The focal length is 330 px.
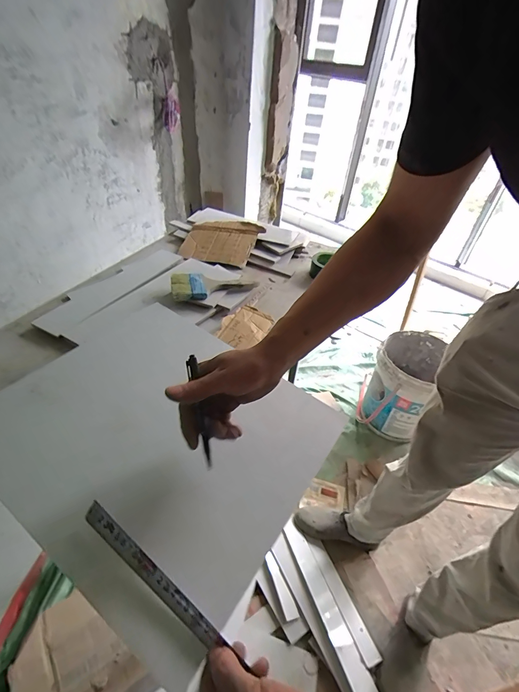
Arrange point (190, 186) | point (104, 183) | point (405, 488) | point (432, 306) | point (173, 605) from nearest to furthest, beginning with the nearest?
point (173, 605) < point (405, 488) < point (104, 183) < point (190, 186) < point (432, 306)

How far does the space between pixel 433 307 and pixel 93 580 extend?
7.991ft

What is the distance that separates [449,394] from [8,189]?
1.194 metres

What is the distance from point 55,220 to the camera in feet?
3.423

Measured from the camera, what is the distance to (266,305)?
2.639ft

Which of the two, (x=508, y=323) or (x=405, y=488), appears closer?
(x=508, y=323)

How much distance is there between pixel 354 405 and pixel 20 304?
136.5cm

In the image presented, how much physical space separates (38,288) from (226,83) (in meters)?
1.098

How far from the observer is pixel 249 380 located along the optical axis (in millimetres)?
412

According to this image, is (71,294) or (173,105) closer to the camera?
(71,294)

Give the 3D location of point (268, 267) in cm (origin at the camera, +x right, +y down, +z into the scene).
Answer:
(2.5, -22.2, 94.3)

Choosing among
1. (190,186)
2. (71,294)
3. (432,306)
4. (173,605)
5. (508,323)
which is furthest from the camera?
(432,306)

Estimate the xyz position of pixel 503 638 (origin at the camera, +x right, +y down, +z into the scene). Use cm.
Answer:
(68.6, 82.0, 93.8)

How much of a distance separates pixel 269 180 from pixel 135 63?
64.4 cm

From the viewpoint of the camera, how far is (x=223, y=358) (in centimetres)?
41.8

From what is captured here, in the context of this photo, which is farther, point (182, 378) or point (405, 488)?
point (405, 488)

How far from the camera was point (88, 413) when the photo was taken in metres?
0.534

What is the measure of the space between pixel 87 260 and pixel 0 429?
866 mm

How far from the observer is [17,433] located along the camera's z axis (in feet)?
1.544

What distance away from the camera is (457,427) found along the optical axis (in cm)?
66.5

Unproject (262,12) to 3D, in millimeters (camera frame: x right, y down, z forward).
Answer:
(10, -1172, 1175)

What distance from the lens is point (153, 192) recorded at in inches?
50.17

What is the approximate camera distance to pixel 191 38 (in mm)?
1232
